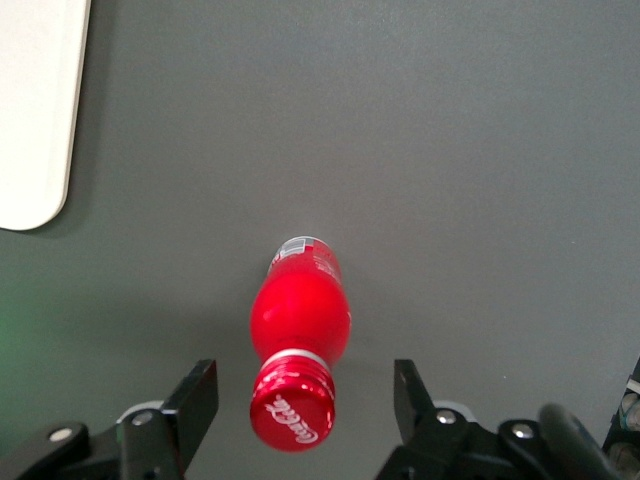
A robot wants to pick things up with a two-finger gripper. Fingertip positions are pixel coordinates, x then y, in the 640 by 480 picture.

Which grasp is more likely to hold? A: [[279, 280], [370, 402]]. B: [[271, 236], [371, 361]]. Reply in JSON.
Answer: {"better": "A", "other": "slips"}

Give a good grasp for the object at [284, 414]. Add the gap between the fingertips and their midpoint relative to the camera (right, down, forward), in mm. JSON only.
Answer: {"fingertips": [[229, 354], [357, 349]], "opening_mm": 48, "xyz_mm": [-11, 42, 144]}

